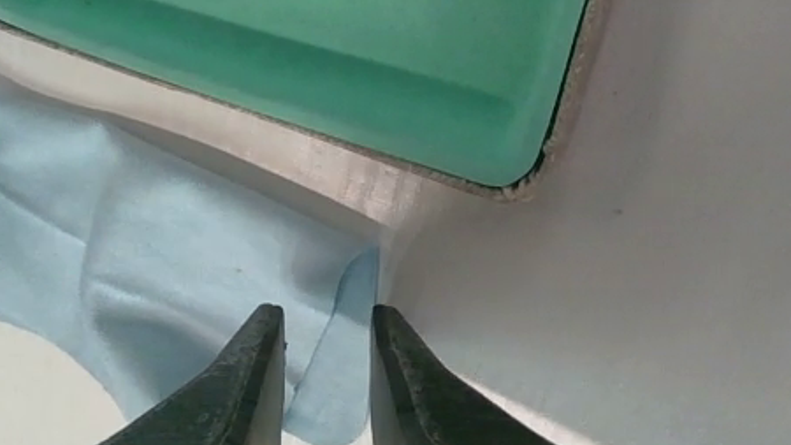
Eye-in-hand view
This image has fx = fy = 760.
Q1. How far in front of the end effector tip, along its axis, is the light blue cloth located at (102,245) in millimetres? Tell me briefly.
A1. 30 millimetres more.

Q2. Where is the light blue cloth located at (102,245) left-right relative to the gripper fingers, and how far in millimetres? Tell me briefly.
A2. Looks like 53 millimetres to the left.

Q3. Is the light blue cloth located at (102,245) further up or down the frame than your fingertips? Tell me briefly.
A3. In the frame, the light blue cloth located at (102,245) appears further up.

